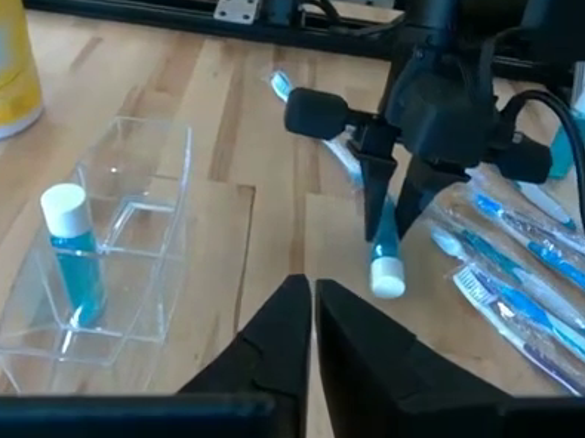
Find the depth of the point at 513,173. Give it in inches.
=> About 14.5 inches from the camera.
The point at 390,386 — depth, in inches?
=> Estimated at 2.4 inches.
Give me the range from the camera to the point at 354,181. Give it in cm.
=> It's about 46.2 centimetres away.
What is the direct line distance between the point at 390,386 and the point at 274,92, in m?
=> It's about 0.520 metres.
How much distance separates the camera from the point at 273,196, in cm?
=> Estimated at 43.0 centimetres.
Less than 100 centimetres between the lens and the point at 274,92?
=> Yes.
